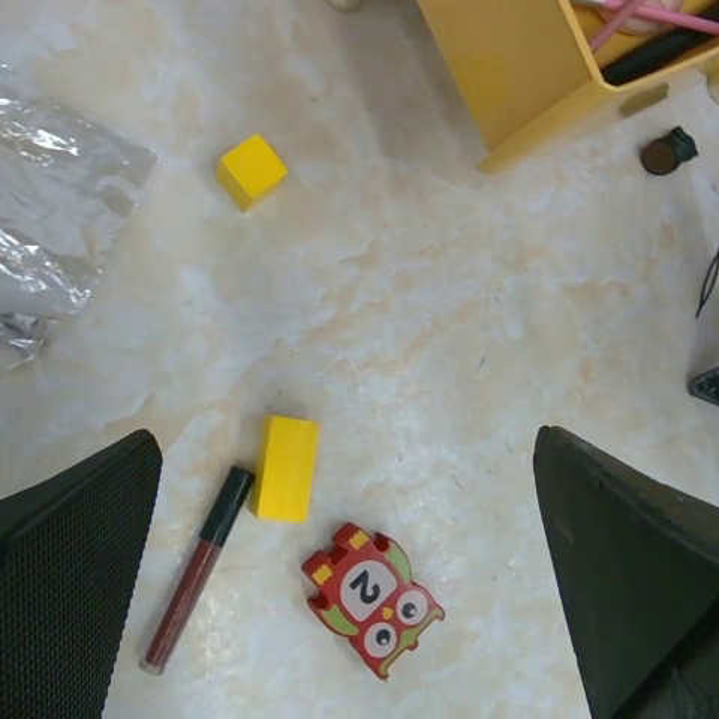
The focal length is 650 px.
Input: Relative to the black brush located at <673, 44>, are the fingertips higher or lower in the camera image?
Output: lower
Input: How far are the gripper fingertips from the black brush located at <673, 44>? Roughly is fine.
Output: 27 cm
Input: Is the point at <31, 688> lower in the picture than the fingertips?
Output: yes
